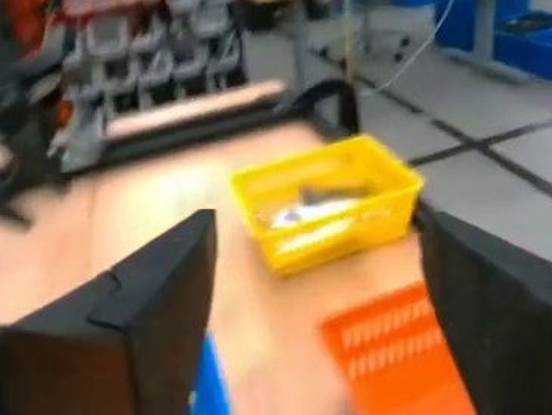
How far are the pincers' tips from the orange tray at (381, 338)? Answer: 23.4 cm.
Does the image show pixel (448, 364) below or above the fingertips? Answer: Below.
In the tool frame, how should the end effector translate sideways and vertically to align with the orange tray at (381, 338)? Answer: 6.1 cm to the right / 16.8 cm down.
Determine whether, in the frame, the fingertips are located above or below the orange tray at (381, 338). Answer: Above.
